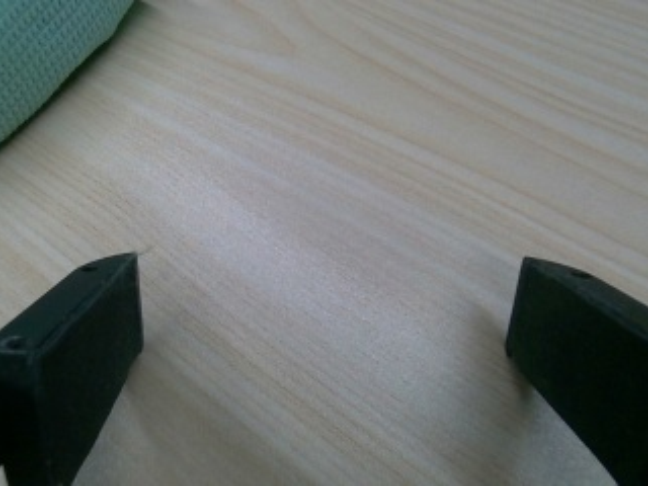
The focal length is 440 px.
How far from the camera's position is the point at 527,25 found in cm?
16.3

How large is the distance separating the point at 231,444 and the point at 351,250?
5.4 cm

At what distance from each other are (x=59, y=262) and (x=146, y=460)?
5.4 cm

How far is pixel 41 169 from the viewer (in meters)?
0.118

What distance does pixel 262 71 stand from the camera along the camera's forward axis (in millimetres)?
142

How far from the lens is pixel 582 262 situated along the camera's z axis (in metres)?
0.119

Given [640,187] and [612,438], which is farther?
[640,187]

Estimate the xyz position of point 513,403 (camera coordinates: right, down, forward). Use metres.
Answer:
(0.041, 0.035, 0.100)

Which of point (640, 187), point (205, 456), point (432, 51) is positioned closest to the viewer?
point (205, 456)

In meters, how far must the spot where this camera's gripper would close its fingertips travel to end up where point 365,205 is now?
0.023

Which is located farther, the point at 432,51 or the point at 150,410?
the point at 432,51

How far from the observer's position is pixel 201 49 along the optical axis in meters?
0.145

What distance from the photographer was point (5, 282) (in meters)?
0.101

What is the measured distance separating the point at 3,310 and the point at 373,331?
0.292 ft

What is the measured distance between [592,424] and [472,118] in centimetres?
9.4

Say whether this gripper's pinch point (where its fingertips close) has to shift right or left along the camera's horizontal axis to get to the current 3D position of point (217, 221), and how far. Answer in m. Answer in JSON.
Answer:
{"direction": "left", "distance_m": 0.026}

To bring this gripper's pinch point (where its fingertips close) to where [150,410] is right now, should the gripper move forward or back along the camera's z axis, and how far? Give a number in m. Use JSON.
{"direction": "back", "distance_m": 0.021}

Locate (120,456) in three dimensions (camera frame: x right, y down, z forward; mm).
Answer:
(-42, 44, 87)

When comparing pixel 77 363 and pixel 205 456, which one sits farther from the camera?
pixel 205 456

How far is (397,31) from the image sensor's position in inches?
6.15

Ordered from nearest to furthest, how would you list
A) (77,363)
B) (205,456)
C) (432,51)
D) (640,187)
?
1. (77,363)
2. (205,456)
3. (640,187)
4. (432,51)

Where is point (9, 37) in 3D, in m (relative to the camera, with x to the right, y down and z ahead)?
(-0.085, -0.056, 0.111)

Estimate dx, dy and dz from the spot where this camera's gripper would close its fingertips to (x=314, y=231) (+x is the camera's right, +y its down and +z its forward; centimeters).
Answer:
(0.0, -0.9, 0.3)

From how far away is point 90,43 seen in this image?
0.134 m

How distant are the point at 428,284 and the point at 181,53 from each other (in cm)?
10.9

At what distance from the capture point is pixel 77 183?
11.7 centimetres

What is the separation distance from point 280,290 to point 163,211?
0.039 metres
